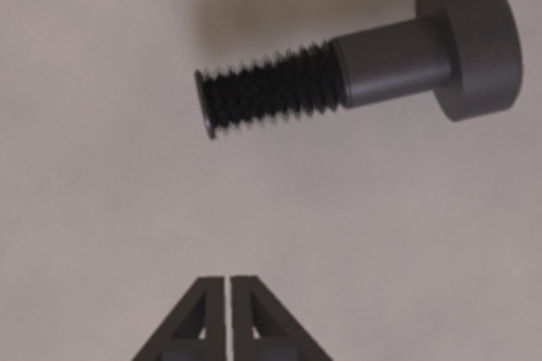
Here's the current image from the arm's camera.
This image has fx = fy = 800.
Tell me the horizontal and vertical moves to align the end effector with the bolt. In centimeters, please.
4.0 centimetres to the right, 3.1 centimetres up
Say how far the tool tip is from the spot at pixel column 356, row 154. In centimeters, please.
around 9.9 centimetres
Find the distance between the bolt and the camera. In centimeters, please.
around 20.0 centimetres
